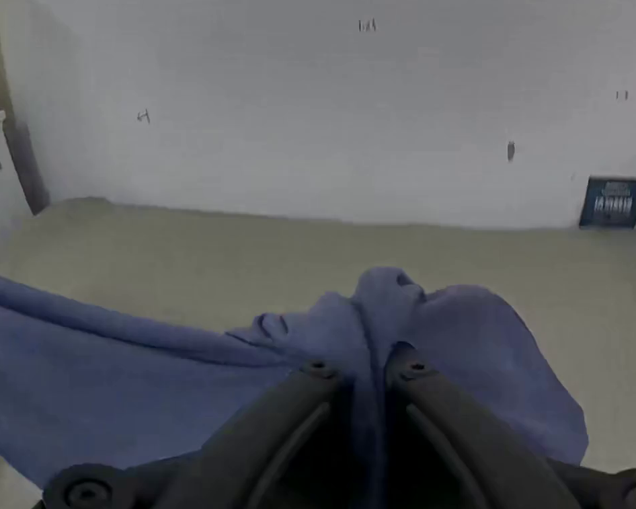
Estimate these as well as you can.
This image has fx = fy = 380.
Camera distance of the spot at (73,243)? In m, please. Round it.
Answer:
0.95 metres from the camera.
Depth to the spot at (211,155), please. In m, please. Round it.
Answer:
That's 0.99 metres.
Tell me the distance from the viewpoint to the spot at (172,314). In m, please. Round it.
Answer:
About 0.73 metres.
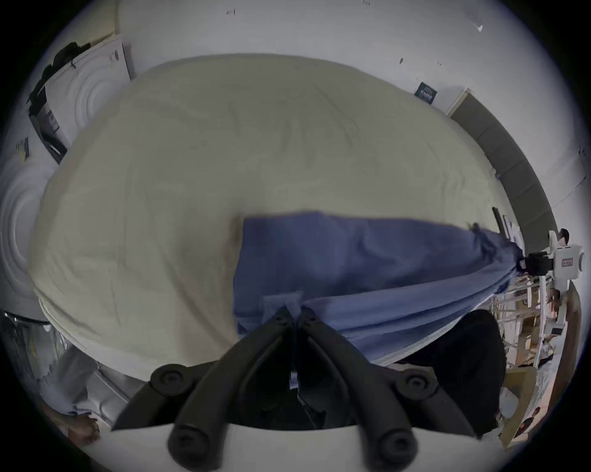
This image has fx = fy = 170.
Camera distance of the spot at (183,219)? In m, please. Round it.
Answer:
0.17 metres from the camera.
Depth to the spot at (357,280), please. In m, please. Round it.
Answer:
That's 0.20 metres.
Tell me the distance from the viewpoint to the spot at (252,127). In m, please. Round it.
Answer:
About 0.24 metres.
